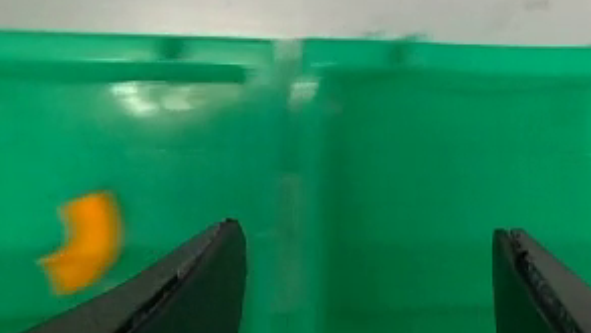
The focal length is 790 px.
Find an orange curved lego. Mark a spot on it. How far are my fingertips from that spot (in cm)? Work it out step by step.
Where the fingertips would meet: pixel (365, 240), depth ≈ 14.9 cm
Orange curved lego: pixel (83, 261), depth ≈ 31.5 cm
Forward = object depth - fingertip depth = 31.5 - 14.9 = 16.6 cm
Right of the fingertips ≈ -11.9 cm
Down from the fingertips ≈ 2.8 cm
Distance = √(forward² + right² + down²) = √(16.6² + (-11.9)² + 2.8²) = 20.6 cm
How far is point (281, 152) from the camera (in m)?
0.26
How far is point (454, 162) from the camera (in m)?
0.35
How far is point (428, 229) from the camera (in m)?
0.35
